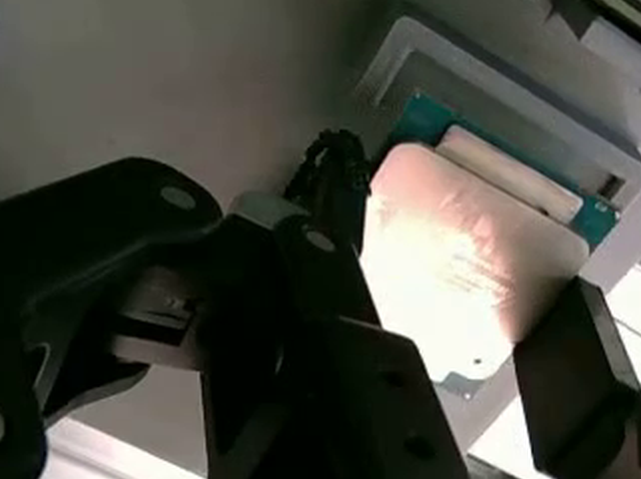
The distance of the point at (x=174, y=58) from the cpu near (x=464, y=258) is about 69 millimetres.
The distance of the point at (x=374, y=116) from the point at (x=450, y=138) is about 27 millimetres.
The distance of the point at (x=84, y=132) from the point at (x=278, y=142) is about 40 millimetres.
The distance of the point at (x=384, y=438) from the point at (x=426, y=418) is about 8 millimetres.
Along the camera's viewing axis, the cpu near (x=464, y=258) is 146 millimetres out.
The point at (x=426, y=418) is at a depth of 85 millimetres.
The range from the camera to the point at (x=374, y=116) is 160 millimetres.
